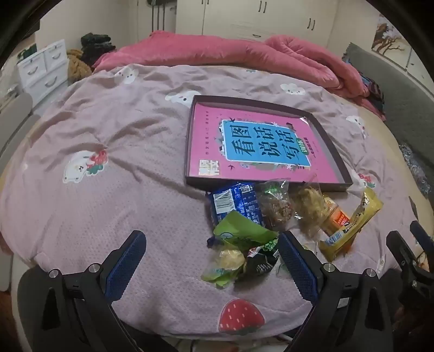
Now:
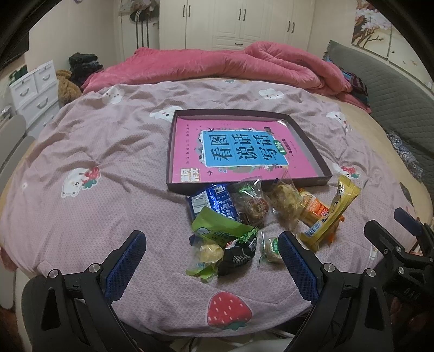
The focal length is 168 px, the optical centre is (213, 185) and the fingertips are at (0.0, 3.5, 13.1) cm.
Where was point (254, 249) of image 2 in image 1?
[278, 257]
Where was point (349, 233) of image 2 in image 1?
[362, 245]
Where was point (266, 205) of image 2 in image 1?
[291, 209]
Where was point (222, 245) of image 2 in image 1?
[243, 251]
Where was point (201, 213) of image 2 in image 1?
[227, 216]
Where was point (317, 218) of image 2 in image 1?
[337, 227]
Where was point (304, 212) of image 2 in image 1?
[327, 221]
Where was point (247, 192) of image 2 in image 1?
[273, 194]
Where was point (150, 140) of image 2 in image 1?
[165, 125]
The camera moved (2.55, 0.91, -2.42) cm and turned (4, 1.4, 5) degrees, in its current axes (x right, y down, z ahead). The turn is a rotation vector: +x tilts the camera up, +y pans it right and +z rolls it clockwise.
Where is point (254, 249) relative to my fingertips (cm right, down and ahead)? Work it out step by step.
Match in image 1: (278, 257)
Lens distortion: too large to triangulate
Depth ~ 18.1 cm
Right of the camera ~ 4.8 cm
Down from the camera ~ 7.4 cm
Offset = (right, down, depth) - fingertips = (4.8, 7.4, 18.1) - (0.0, 3.5, 13.1) = (4.8, 3.9, 5.0) cm
Is that point where the fingertips would close? no
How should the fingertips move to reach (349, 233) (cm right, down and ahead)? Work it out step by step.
Match in image 1: (362, 245)
Lens distortion: too large to triangulate
Depth ~ 21.6 cm
Right of the camera ~ 24.2 cm
Down from the camera ~ 8.6 cm
Offset = (right, down, depth) - fingertips = (24.2, 8.6, 21.6) - (0.0, 3.5, 13.1) = (24.2, 5.1, 8.5) cm
Is that point where the fingertips would close? no
